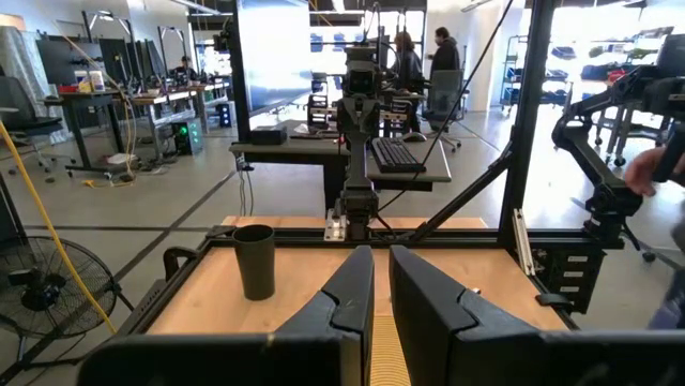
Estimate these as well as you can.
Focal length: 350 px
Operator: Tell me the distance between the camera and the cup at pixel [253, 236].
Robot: 66.1 centimeters
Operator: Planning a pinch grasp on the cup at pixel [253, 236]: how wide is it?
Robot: 6.3 centimeters
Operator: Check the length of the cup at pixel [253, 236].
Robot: 14.0 centimeters
